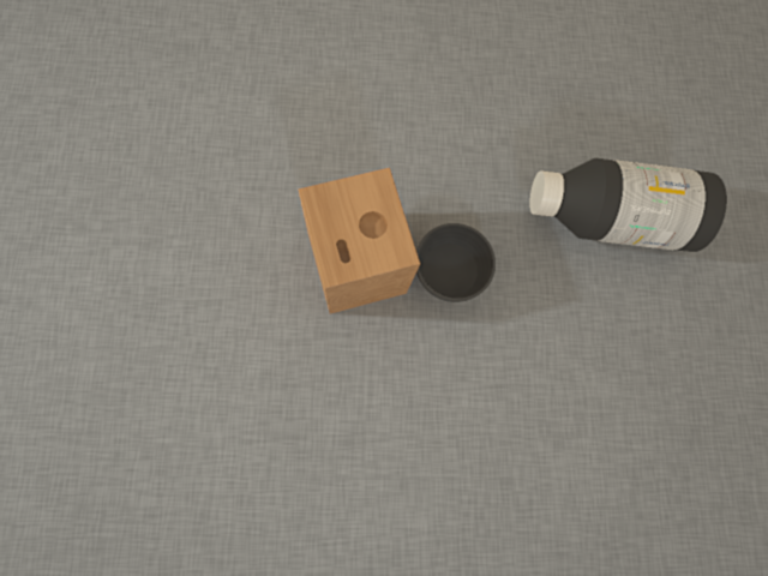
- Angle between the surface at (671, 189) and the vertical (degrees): 89
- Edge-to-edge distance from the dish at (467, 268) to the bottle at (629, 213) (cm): 3.9
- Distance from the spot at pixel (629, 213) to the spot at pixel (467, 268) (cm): 11.2
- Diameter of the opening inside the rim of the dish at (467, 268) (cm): 5.2
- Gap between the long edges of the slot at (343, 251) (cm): 0.6
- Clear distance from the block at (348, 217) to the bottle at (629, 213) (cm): 9.9
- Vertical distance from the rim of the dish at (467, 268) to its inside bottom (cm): 2.1
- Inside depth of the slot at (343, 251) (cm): 0.8
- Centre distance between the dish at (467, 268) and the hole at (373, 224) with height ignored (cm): 5.9
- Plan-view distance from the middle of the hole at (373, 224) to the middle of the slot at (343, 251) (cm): 2.3
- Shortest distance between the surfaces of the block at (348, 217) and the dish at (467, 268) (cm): 0.8
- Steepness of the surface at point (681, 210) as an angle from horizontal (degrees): 27
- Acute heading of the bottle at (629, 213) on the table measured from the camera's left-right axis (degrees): 6
